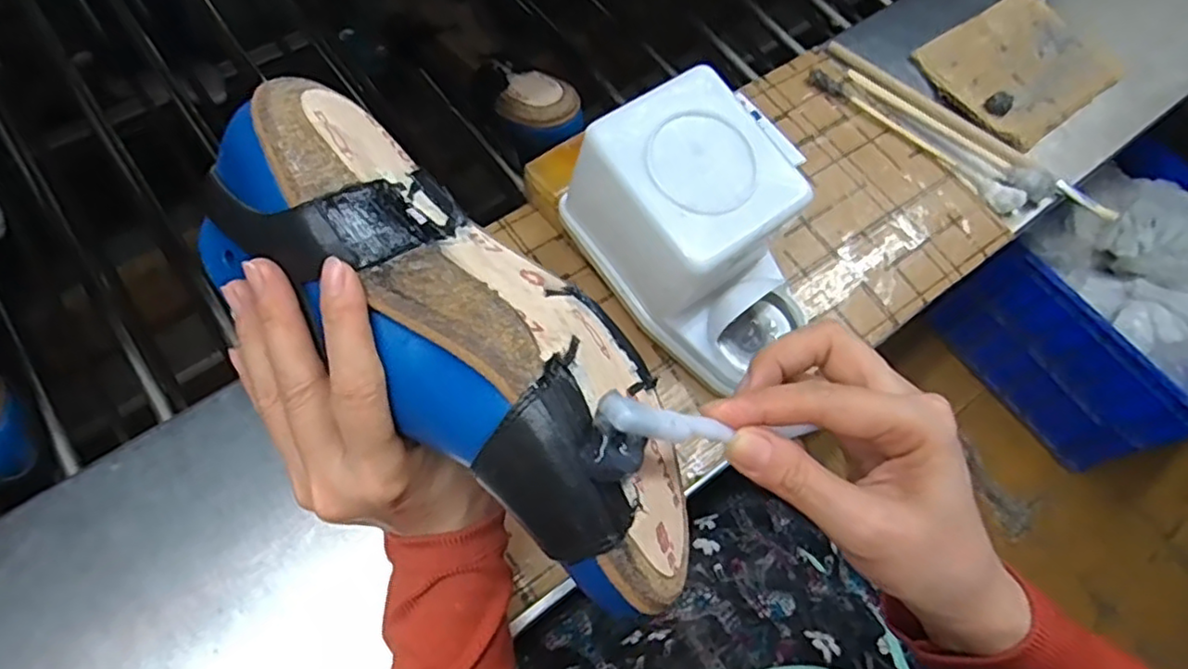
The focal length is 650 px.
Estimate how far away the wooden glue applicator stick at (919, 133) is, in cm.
54.3
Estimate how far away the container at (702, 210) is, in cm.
41.5
